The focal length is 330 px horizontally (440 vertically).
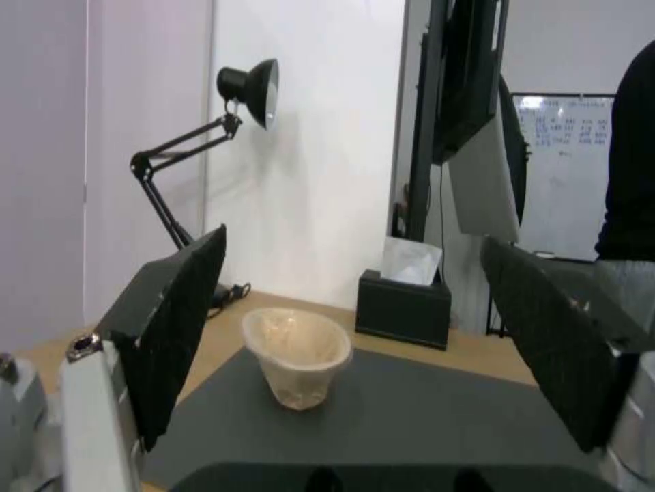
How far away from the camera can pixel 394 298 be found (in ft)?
2.421

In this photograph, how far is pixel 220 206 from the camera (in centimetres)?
97.6

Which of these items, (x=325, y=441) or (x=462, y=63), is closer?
(x=325, y=441)

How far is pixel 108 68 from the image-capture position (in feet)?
3.260

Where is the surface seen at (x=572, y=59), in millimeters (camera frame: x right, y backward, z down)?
(1859, -2448, -1069)

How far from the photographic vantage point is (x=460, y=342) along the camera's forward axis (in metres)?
0.782

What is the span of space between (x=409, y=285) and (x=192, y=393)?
478mm

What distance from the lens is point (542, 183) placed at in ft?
8.137

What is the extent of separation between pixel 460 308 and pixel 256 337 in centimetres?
264.9

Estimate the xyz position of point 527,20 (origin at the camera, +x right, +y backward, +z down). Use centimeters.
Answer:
(156.2, -251.8, -132.8)

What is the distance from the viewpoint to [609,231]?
112.0 centimetres

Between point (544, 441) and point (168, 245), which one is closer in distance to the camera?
point (544, 441)

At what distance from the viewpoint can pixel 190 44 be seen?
0.936 meters

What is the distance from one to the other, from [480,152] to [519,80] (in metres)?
1.228

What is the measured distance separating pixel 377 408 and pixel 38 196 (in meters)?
0.993

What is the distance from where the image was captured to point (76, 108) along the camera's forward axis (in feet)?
3.166

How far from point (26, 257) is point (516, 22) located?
10.284 feet

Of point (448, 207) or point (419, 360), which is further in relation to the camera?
point (448, 207)

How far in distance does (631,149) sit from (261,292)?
1.208 metres

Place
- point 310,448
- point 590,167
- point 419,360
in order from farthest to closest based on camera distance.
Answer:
point 590,167, point 419,360, point 310,448

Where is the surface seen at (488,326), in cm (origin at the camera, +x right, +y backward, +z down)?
(134.8, -272.5, 47.5)

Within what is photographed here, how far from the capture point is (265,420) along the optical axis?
0.431 meters

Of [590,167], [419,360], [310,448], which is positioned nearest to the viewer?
[310,448]
